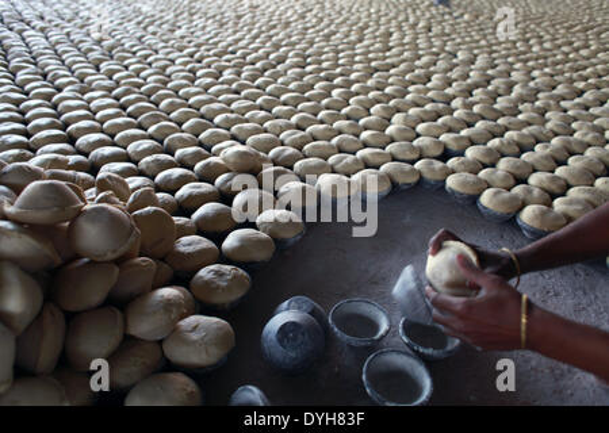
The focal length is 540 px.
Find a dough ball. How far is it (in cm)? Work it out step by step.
Location: (165, 391)
Edges: (127, 394), (199, 390)
Apparent size = sqrt((199 - 127)**2 + (394 - 390)**2) = 72 px
Real size ~ 9.3 cm
Distance from the camera = focal length * real size / apparent size = 540 * 9.3 / 72 = 69.8 cm
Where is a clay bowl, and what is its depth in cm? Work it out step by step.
Location: (397, 379)
Edges: (364, 367), (432, 391)
Apparent size = sqrt((432 - 364)**2 + (391 - 367)**2) = 72 px
Real size ~ 10.4 cm
Distance from the camera = focal length * real size / apparent size = 540 * 10.4 / 72 = 78.0 cm
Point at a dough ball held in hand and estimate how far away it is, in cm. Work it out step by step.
Location: (449, 269)
Edges: (447, 294), (454, 241)
Apparent size = sqrt((454 - 447)**2 + (294 - 241)**2) = 53 px
Real size ~ 7.4 cm
Distance from the camera = focal length * real size / apparent size = 540 * 7.4 / 53 = 75.4 cm
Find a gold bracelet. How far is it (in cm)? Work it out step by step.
Location: (523, 322)
Edges: (523, 349), (524, 294)
Apparent size = sqrt((524 - 523)**2 + (349 - 294)**2) = 55 px
Real size ~ 6.6 cm
Distance from the camera = focal length * real size / apparent size = 540 * 6.6 / 55 = 64.8 cm
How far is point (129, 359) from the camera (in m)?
0.738
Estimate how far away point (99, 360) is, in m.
0.715
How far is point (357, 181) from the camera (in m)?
1.137
